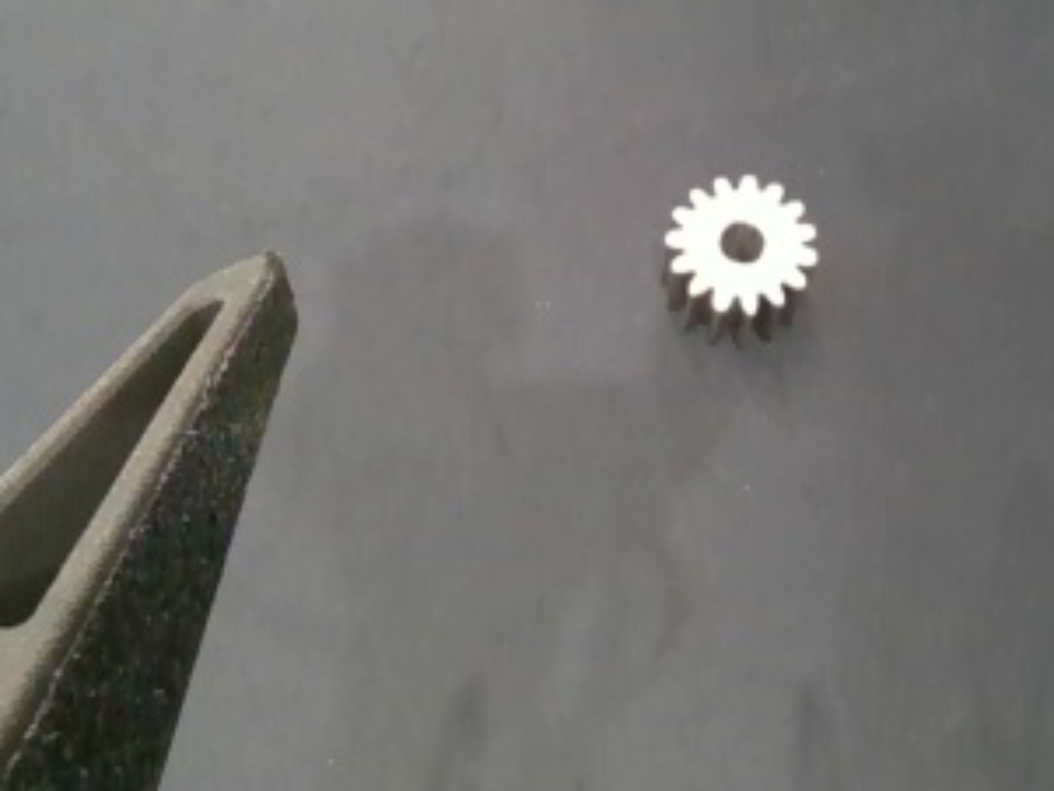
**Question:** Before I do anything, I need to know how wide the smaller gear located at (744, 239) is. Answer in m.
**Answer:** My estimate is 0.049 m.

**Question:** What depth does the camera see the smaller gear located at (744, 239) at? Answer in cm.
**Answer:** 38.8 cm.

